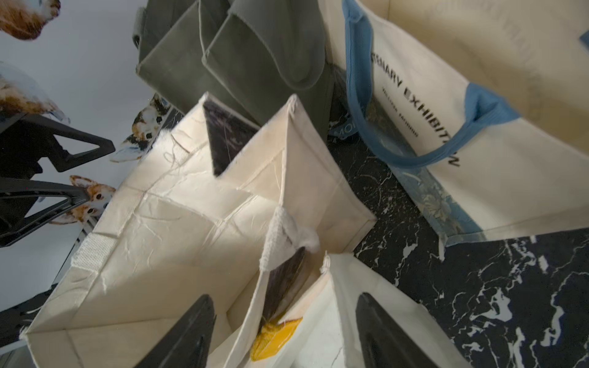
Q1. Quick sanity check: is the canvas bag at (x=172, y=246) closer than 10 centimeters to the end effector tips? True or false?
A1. False

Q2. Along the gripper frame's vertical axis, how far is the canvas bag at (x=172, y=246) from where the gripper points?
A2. Down: 10.7 centimeters

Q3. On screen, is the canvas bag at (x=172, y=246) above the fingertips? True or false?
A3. True

